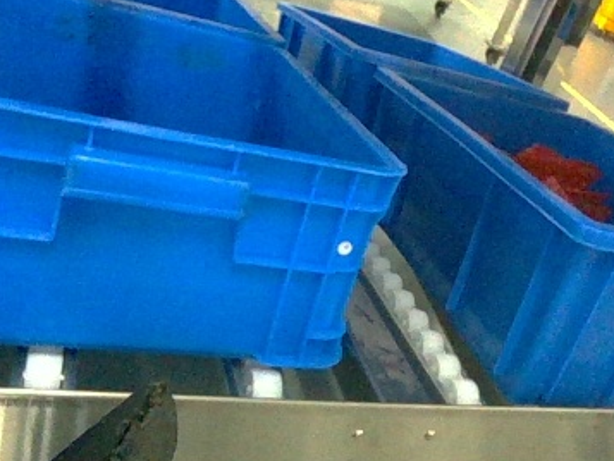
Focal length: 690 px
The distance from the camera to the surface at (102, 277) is 445 mm.
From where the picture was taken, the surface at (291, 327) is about 503 mm away.
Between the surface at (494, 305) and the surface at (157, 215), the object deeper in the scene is the surface at (494, 305).
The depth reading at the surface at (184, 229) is 436 mm.
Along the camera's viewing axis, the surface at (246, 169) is 417 mm out.
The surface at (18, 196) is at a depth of 404 mm.
